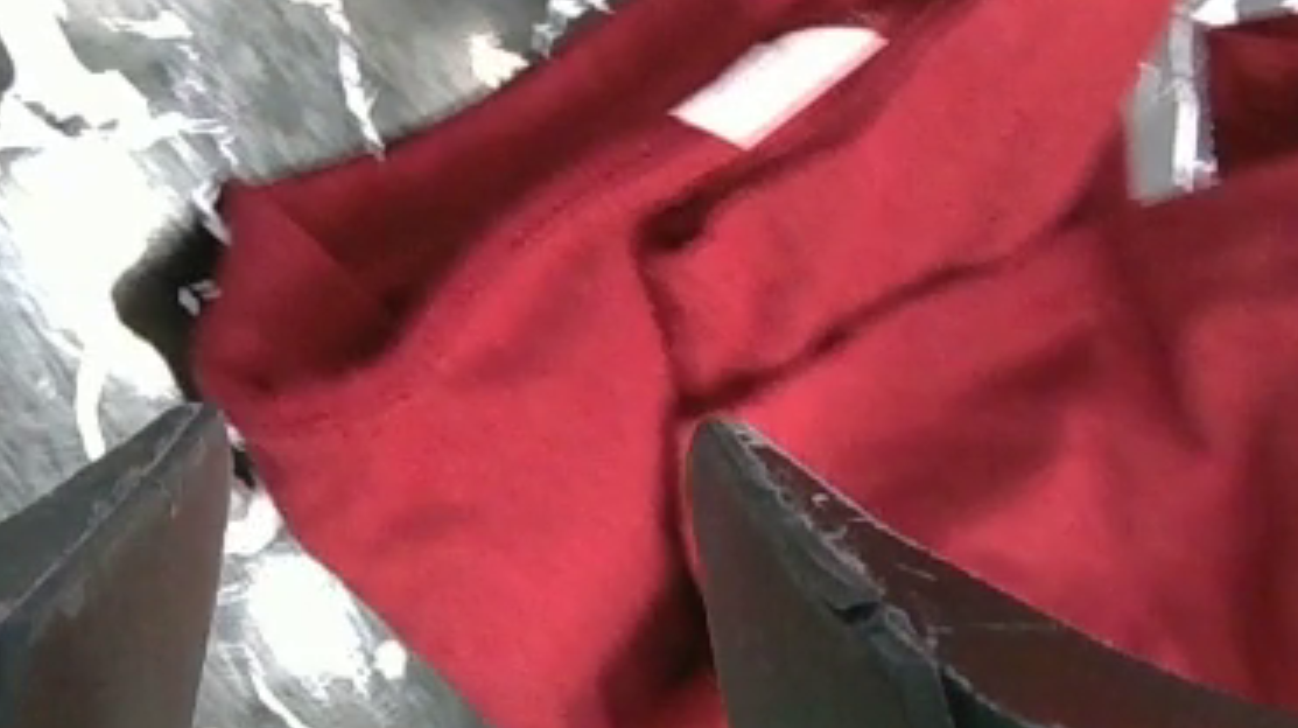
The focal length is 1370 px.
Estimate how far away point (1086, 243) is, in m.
0.31
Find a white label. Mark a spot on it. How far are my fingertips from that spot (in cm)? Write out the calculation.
Where the fingertips would meet: at (456, 446), depth ≈ 14.9 cm
White label: at (774, 82), depth ≈ 22.7 cm
Forward = object depth - fingertip depth = 22.7 - 14.9 = 7.8 cm
Right of the fingertips ≈ 5.2 cm
Down from the fingertips ≈ -5.0 cm
Total distance = sqrt(forward^2 + right^2 + down^2) = sqrt(7.8^2 + 5.2^2 + (-5.0)^2) = 10.6 cm
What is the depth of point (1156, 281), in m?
0.30
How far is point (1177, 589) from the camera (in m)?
0.30
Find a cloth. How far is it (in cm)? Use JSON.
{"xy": [1250, 421], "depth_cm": 29.4}
